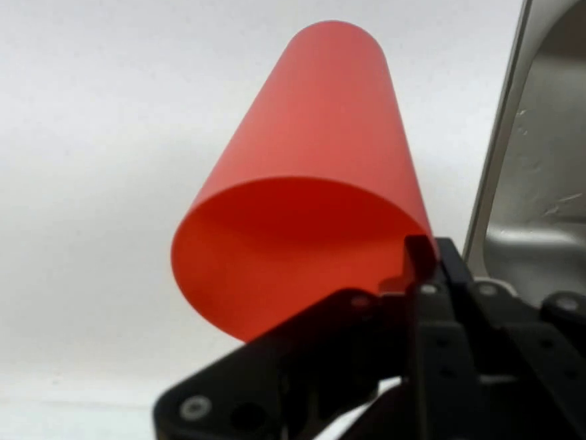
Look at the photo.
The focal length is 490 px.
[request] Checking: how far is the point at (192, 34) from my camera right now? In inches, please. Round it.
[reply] It's 17 in away.
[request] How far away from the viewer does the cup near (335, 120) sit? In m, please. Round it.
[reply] Looks like 0.17 m.
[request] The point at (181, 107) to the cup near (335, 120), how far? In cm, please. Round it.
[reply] approx 31 cm
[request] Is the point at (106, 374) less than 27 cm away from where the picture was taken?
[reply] No.
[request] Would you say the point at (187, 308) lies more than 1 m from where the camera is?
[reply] No.
